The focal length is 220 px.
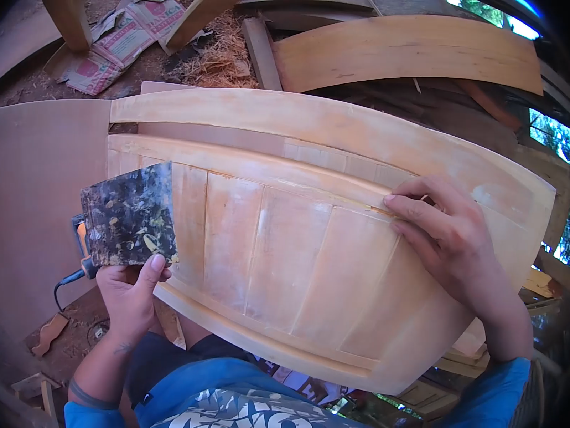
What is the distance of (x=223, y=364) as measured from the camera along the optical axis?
1.218 feet

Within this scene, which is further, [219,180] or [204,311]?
[204,311]

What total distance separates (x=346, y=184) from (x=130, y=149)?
34.2 cm

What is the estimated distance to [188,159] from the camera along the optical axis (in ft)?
0.838

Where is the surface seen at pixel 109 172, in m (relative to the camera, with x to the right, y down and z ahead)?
(-0.358, -0.089, 0.338)

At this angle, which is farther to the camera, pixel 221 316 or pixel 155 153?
pixel 221 316

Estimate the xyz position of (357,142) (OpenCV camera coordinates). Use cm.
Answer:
(6.8, -6.6, 19.0)

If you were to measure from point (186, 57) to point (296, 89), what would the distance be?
1.907ft

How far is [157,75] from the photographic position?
2.037 ft

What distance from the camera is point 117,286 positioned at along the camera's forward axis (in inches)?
6.40

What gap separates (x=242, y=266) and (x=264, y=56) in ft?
3.196

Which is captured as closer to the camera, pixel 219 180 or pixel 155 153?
pixel 219 180

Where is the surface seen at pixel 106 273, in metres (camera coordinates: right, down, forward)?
(-0.171, 0.056, 0.154)

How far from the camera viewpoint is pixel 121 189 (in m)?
0.162

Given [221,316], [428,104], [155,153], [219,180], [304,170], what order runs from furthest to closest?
[428,104] → [221,316] → [155,153] → [219,180] → [304,170]

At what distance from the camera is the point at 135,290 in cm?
17.1

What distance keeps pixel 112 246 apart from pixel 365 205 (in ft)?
0.817

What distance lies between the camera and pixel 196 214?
0.900ft

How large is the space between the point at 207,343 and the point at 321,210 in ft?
1.522

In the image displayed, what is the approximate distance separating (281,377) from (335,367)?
0.615m

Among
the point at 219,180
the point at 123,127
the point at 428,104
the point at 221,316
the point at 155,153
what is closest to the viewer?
the point at 219,180

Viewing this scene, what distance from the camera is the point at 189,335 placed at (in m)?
0.497

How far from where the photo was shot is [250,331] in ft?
1.025
